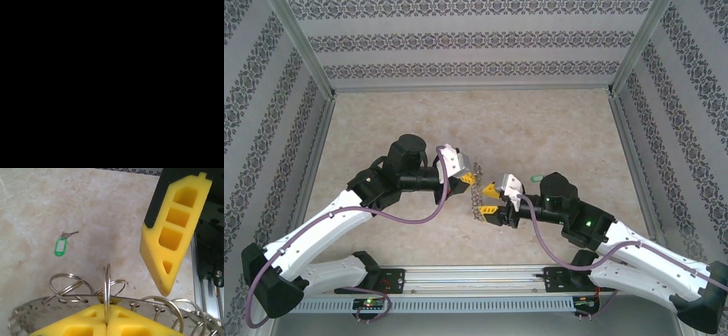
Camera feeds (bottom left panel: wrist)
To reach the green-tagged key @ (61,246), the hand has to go left.
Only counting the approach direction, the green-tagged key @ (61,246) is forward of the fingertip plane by 33.6 cm.
